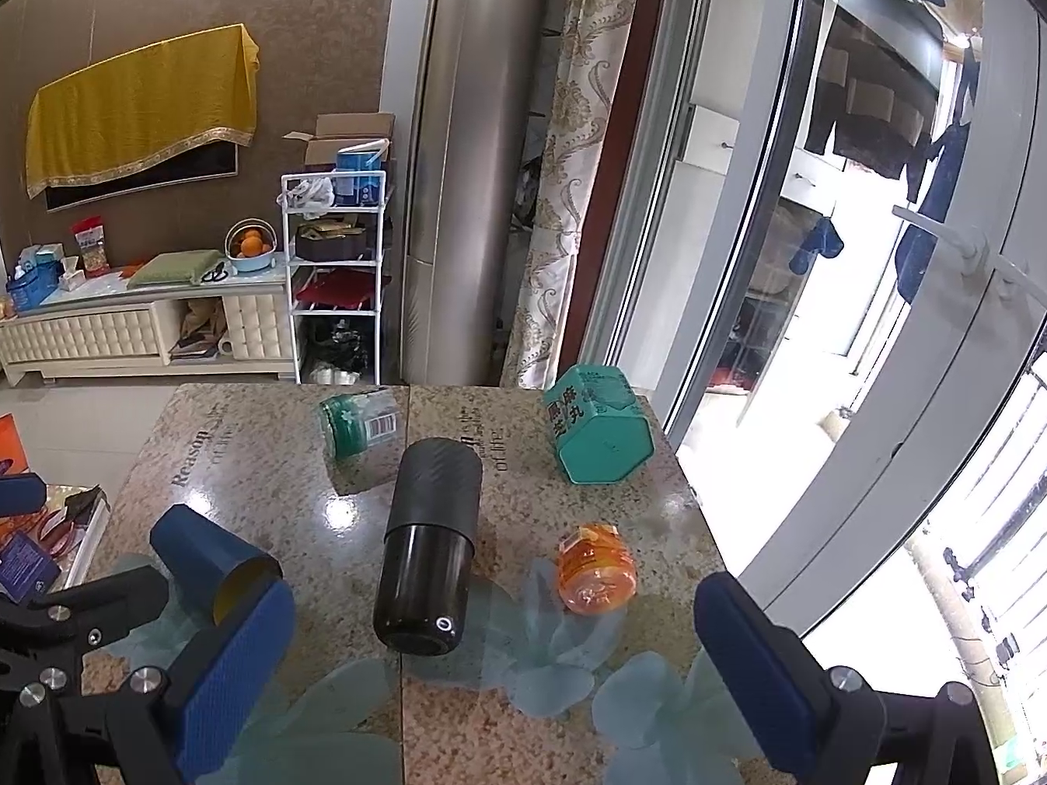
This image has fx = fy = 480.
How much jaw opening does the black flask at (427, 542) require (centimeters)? The black flask at (427, 542): about 7.2 cm.
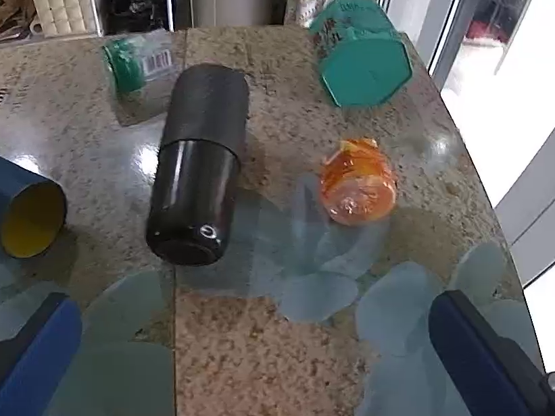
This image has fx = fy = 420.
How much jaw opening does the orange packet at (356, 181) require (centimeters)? The orange packet at (356, 181): about 6.5 cm.
